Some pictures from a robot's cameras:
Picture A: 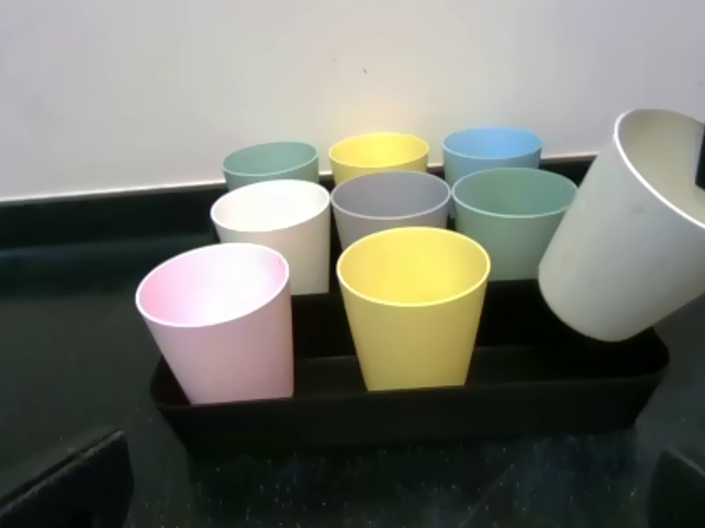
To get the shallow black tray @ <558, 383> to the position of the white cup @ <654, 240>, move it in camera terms 1.0 cm to the right, 6.3 cm up and 7.0 cm back.
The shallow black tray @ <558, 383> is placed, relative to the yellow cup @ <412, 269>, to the right in this shot.
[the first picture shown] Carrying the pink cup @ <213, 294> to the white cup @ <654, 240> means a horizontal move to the right in the frame.
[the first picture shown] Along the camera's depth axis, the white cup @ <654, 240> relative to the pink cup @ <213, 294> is closer.
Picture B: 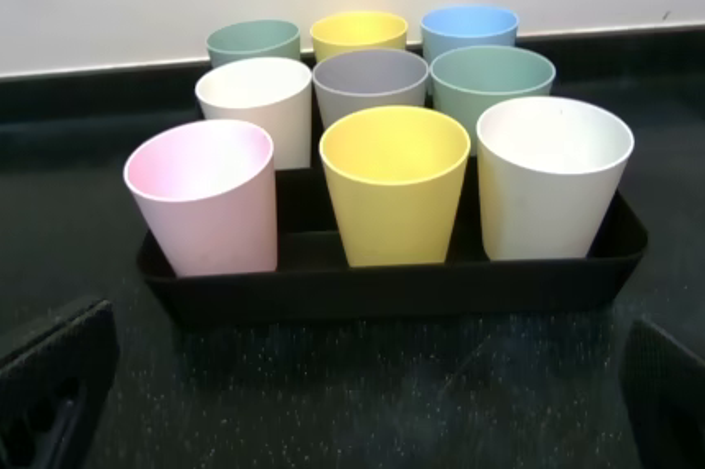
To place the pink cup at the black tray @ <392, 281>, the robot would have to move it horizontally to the right in the image.
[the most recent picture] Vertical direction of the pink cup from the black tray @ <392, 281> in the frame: up
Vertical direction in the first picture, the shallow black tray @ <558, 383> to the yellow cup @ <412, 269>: up.
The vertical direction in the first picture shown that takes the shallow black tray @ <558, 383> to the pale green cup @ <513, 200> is up.
